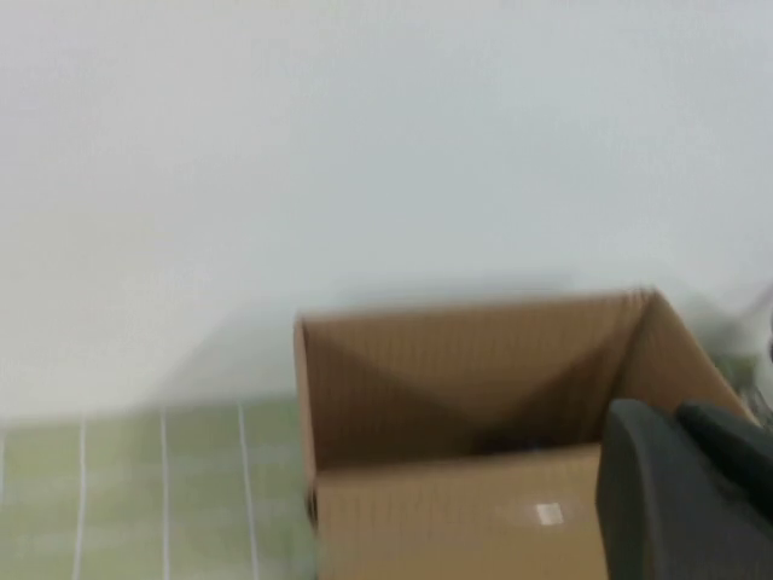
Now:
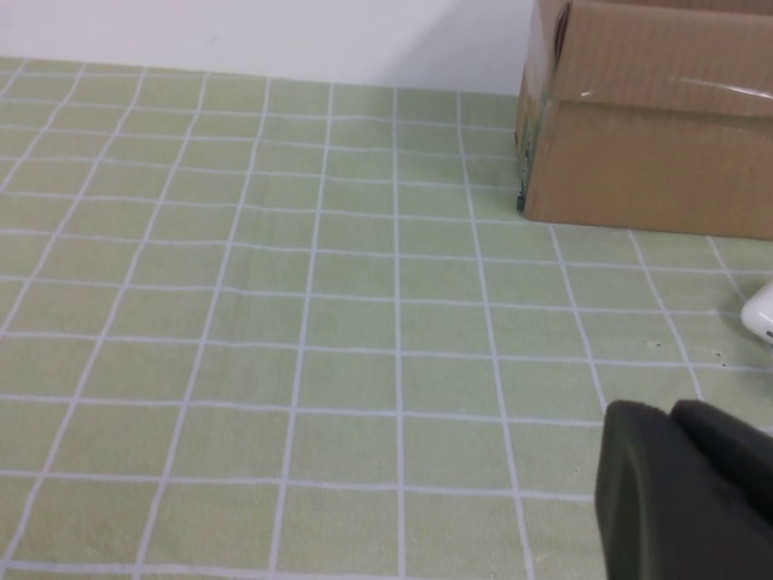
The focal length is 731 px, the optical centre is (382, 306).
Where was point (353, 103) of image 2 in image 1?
[113, 446]
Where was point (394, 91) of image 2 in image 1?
[163, 411]
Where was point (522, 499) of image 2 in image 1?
out of view
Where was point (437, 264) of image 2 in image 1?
out of view
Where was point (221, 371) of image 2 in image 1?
out of view
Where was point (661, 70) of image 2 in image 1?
[437, 522]
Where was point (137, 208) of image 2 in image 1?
out of view
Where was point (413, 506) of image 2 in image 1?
out of view
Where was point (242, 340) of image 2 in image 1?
out of view
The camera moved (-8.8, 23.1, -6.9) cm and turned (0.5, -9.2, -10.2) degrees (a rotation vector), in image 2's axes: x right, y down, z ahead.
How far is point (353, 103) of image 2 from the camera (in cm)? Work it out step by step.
Same point in image 1: (113, 446)
Lens distortion: small
Without the rotation = (113, 446) rotated by (-0.5, 9.2, 10.2) degrees = (219, 408)
Disparity in y = 408 - 103 = 305 px
Pixels from centre = 408 - 306 = 102 px
Depth = (focal length * move down - pixels from centre * move ahead) / disparity = (731 * 23.1 - 102 * (-6.9)) / 305 = (16886.1 - (-703.8)) / 305 = 17589.9 / 305 = 57.7 cm
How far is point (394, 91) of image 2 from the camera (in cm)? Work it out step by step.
Same point in image 1: (163, 411)
Lens distortion: small
Without the rotation = (163, 411) rotated by (-0.5, 9.2, 10.2) degrees = (270, 385)
Disparity in y = 385 - 91 = 294 px
Pixels from centre = 385 - 306 = 79 px
Depth = (focal length * move down - pixels from centre * move ahead) / disparity = (731 * 23.1 - 79 * (-6.9)) / 294 = (16886.1 - (-545.1)) / 294 = 17431.2 / 294 = 59.3 cm
